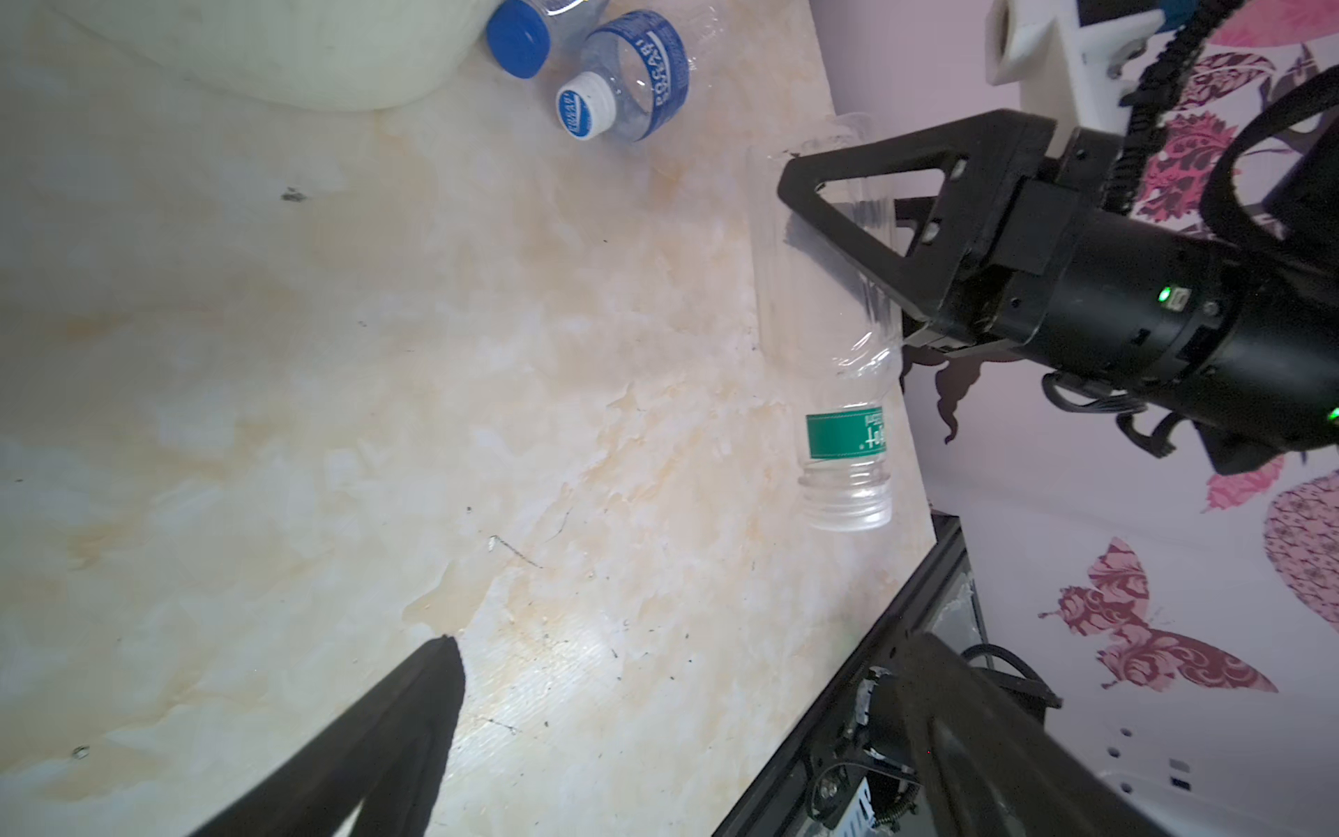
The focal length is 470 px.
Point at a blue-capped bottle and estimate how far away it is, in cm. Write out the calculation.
Position in the image: (644, 54)
Edge pixels: (587, 37), (689, 93)
Size in pixels = √((689 - 587)² + (93 - 37)²) = 116 px
True size ≈ 7.1 cm
Depth = focal length × true size / size in pixels = 470 × 7.1 / 116 = 28.8 cm
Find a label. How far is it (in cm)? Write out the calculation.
Position in the image: (844, 434)
Edge pixels: (808, 438), (883, 430)
Size in pixels = √((883 - 808)² + (438 - 430)²) = 75 px
True size ≈ 3.1 cm
Depth = focal length × true size / size in pixels = 470 × 3.1 / 75 = 19.4 cm
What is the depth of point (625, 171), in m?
0.346
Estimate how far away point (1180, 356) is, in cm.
16.3
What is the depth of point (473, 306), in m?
0.260
